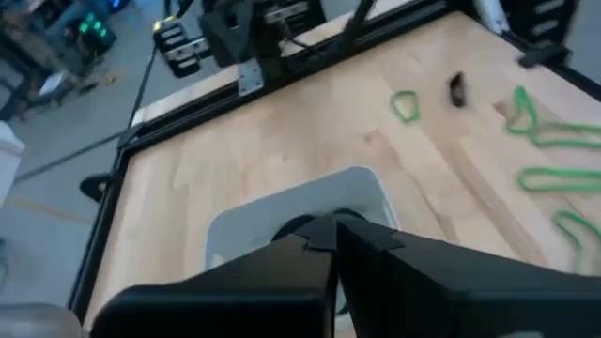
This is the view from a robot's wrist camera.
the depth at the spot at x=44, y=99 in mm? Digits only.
3284
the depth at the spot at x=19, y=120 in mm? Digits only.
3506
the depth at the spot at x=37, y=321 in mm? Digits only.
248
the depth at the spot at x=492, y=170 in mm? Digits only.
348
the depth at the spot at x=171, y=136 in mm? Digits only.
633
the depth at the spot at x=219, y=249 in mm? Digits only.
342
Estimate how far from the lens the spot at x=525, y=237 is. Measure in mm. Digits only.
295
